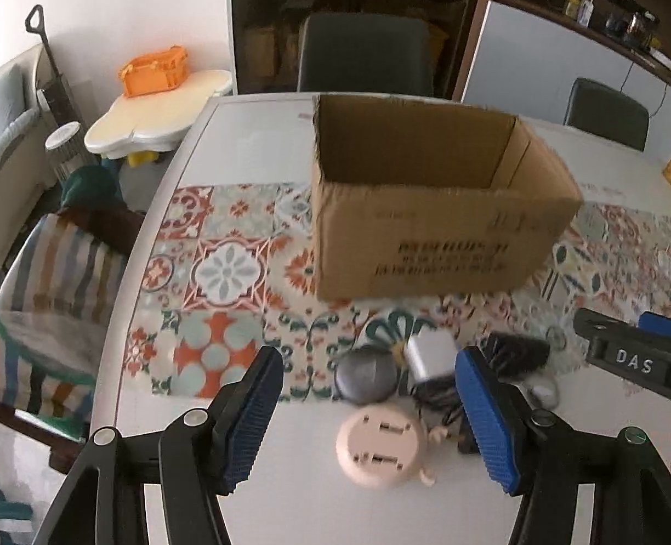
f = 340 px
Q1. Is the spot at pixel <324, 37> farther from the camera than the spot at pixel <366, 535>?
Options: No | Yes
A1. Yes

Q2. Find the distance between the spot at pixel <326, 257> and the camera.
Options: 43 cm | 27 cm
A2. 27 cm

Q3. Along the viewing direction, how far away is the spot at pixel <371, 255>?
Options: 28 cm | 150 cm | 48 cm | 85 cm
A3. 28 cm

